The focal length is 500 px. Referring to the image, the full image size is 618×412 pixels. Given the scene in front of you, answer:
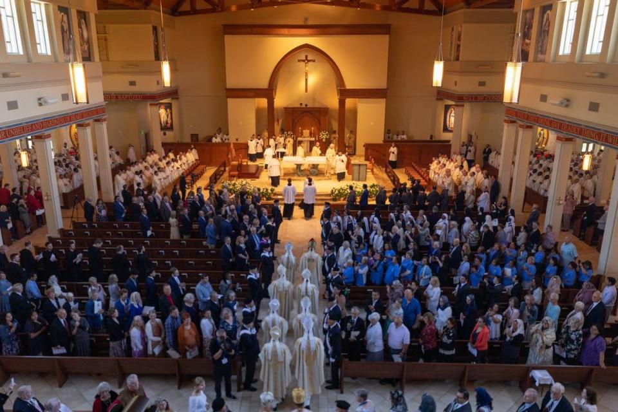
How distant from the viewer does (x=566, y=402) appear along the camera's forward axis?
6.64 metres

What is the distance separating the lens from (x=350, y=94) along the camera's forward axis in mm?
26891

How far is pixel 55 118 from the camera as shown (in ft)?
49.2

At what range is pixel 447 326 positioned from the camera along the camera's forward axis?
28.2 feet

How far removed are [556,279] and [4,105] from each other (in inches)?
531

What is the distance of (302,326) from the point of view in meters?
8.85

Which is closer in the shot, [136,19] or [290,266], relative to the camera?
[290,266]

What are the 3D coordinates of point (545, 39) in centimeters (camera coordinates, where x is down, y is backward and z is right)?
(-502, -1498, 713)

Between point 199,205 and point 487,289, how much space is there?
8.88m

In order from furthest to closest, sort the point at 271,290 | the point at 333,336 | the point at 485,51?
the point at 485,51 > the point at 271,290 > the point at 333,336

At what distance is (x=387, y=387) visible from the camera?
29.3 ft

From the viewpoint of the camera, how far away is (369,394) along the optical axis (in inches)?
344

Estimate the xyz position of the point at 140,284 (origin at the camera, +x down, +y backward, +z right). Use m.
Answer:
(1.74, -11.02, -3.75)

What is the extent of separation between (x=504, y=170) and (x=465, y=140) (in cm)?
870

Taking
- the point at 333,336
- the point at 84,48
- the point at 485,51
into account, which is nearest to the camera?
the point at 333,336

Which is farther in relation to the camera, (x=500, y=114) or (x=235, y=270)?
(x=500, y=114)

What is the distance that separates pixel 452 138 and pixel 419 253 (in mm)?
13101

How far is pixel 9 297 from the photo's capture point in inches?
372

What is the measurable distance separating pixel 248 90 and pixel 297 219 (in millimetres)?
11358

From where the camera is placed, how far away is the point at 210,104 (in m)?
28.5

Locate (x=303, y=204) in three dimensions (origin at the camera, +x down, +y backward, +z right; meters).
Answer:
(-0.06, -17.86, -0.20)

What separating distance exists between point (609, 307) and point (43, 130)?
15.1 m

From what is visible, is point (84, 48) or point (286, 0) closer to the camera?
point (84, 48)
